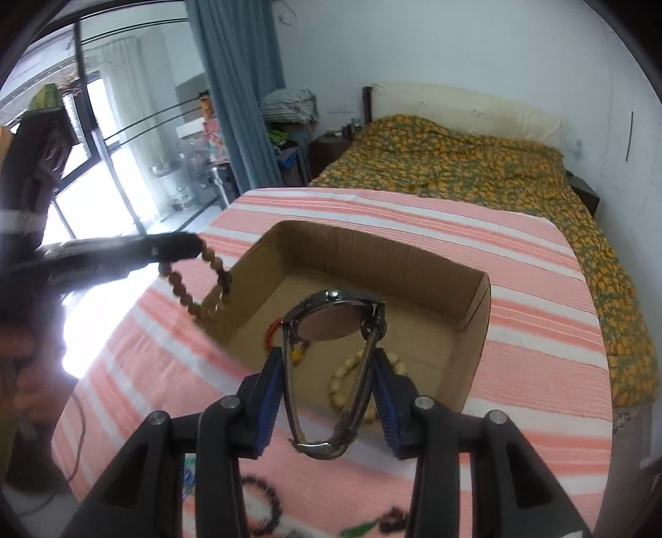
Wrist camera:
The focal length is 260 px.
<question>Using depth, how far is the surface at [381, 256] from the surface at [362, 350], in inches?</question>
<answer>Close to 4.7 inches.</answer>
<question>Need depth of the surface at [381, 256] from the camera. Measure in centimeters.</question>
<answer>I'd estimate 31.4 centimeters.</answer>
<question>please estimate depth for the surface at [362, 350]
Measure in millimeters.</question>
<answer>That's 299 millimeters.</answer>
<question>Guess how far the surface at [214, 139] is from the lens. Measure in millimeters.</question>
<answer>Roughly 1486 millimeters from the viewpoint.</answer>
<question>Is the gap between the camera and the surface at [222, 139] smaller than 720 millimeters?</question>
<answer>no</answer>
